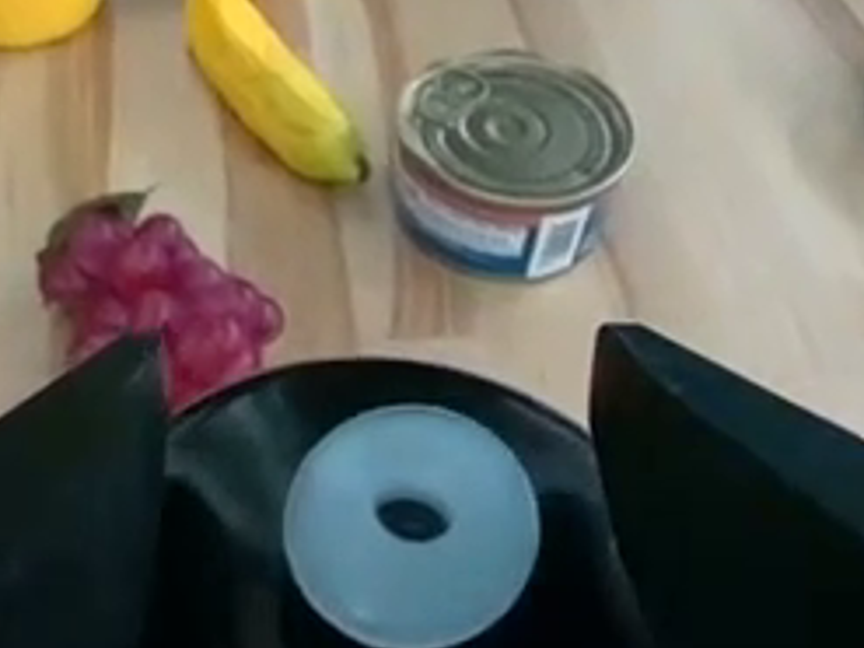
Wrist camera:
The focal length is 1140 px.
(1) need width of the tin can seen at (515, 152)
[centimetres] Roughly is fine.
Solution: approximately 8 cm
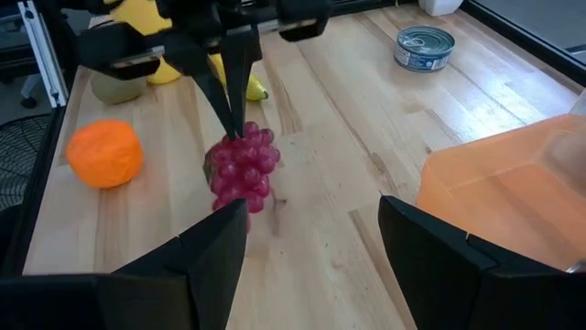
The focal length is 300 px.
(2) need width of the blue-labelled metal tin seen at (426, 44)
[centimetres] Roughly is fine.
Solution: approximately 8 cm
